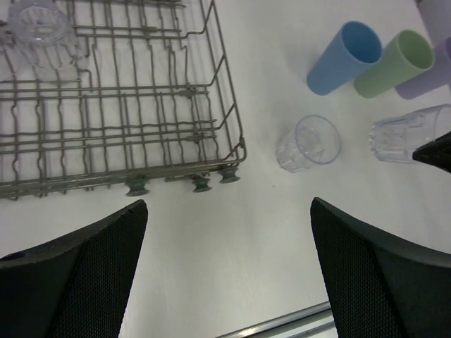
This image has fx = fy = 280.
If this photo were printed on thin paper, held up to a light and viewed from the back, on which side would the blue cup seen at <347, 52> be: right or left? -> left
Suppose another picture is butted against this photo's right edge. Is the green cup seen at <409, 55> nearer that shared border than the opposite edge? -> yes
